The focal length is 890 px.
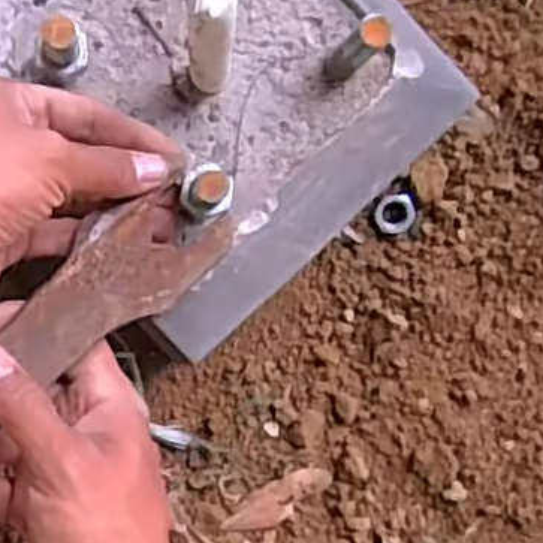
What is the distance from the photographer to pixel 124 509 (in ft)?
1.160

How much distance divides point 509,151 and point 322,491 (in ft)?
0.814

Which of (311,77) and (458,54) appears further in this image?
(458,54)

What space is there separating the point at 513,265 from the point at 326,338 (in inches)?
5.28

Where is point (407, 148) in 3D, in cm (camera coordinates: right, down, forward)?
(6.9, -6.3, 46.4)

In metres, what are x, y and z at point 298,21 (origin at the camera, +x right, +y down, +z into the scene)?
(0.013, -0.126, 0.454)

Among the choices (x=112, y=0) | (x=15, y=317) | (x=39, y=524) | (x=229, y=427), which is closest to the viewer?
(x=39, y=524)

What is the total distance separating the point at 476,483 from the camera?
0.572 m

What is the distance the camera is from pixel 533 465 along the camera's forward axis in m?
0.582

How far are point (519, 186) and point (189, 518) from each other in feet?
0.978

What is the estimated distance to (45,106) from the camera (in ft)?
1.242

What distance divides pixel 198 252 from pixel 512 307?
0.269m

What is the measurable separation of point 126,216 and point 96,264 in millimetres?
25

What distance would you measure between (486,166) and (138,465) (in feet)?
1.070

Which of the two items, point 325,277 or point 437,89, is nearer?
point 437,89

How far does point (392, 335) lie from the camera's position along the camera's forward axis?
0.570m

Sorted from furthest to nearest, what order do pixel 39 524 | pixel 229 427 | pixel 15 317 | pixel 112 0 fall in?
pixel 229 427, pixel 112 0, pixel 15 317, pixel 39 524

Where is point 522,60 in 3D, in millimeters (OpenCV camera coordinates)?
(163, -137, 596)

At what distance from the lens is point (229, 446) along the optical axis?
549 millimetres

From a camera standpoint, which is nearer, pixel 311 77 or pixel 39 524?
pixel 39 524

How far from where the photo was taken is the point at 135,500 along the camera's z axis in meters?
0.359

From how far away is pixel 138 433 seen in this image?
0.376m

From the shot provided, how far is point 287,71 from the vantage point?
0.451m
